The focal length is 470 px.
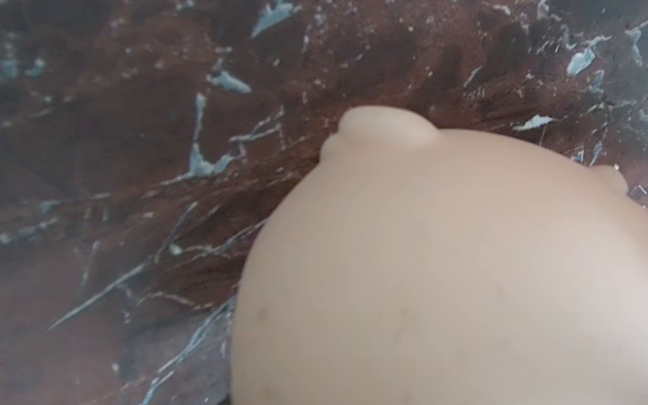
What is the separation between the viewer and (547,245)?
71mm

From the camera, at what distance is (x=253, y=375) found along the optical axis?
0.279 ft

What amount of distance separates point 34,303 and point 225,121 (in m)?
0.061

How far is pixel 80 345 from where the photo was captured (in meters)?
0.151

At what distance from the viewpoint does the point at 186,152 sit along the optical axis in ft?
0.457

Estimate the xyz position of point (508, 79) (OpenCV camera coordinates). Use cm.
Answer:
(6.2, -3.9, 14.9)

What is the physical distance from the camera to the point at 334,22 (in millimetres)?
134

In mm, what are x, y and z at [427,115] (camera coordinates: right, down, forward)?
(33, -26, 148)

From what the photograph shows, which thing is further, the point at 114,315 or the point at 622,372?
the point at 114,315

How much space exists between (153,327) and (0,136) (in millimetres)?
58

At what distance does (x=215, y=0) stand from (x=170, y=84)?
0.023 meters

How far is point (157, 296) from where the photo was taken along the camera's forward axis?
0.495 ft

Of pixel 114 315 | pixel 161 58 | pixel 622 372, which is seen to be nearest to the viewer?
pixel 622 372

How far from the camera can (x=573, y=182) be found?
7.9 centimetres

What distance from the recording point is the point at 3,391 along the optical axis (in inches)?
5.97

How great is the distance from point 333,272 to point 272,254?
1.3 cm

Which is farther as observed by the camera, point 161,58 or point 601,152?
point 601,152

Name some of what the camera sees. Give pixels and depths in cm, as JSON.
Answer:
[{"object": "pink pig", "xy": [464, 347], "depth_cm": 7.0}]
